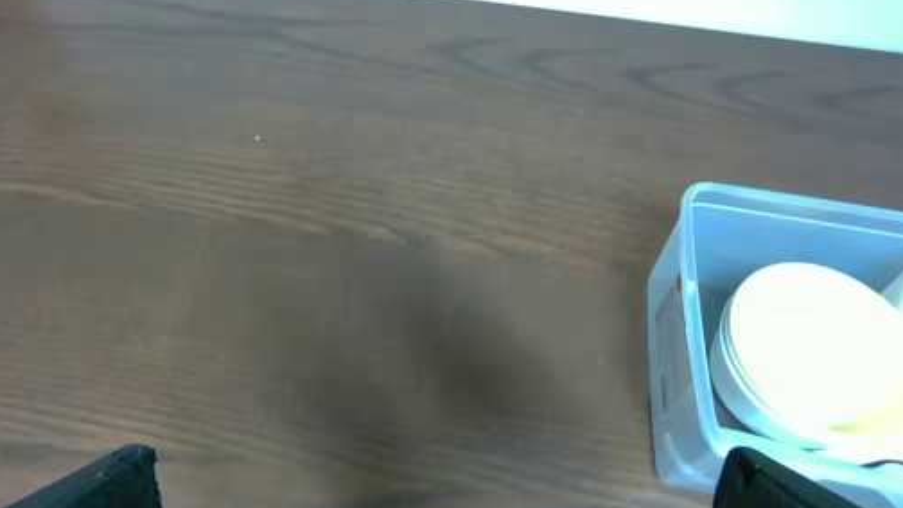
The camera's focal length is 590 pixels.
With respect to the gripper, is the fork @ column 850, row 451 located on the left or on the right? right
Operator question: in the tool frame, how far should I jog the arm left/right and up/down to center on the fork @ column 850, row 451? right: 25.4 cm / down: 17.8 cm
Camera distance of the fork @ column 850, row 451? around 34.8 cm
